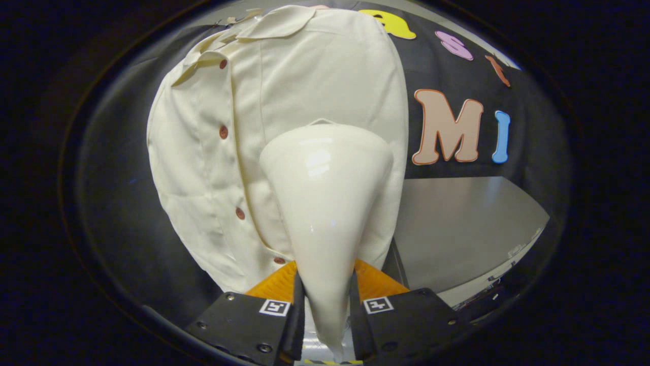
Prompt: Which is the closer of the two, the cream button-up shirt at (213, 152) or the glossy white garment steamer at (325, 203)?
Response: The glossy white garment steamer, by the look of it.

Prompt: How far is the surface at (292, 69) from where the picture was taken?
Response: It's roughly 0.100 m from the lens.

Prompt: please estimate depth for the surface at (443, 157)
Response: It's roughly 0.484 m from the lens.

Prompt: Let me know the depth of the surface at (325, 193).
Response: Depth: 0.096 m.

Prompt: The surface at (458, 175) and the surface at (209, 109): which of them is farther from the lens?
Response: The surface at (458, 175) lies farther out.

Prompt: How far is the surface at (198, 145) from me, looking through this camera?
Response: Close to 0.128 m.

